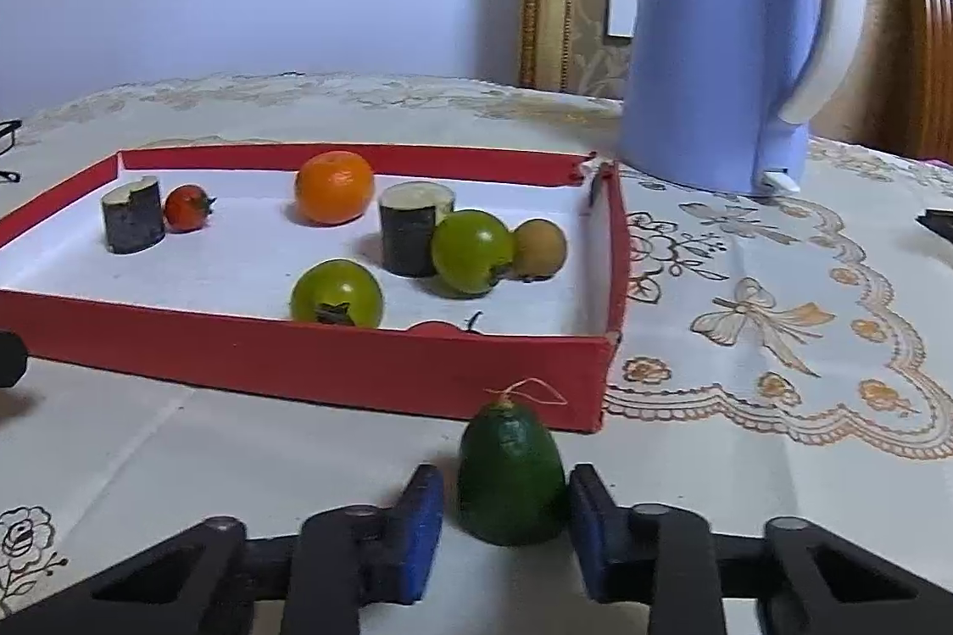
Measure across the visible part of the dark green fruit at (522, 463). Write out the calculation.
Physical size ~ 2.4 cm
Opposite edges: (458, 463), (562, 463)
Size in pixels = 562 - 458 = 104 px
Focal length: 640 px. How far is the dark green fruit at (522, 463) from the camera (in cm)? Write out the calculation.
Distance from the camera = focal length * physical size / size in pixels = 640 * 2.4 / 104 = 14.8 cm
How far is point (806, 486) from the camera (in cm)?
18.0
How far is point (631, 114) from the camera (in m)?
0.454
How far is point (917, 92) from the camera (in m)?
0.821
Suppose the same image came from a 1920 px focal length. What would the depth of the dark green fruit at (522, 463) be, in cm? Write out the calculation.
Distance from the camera = focal length * physical size / size in pixels = 1920 * 2.4 / 104 = 44.3 cm
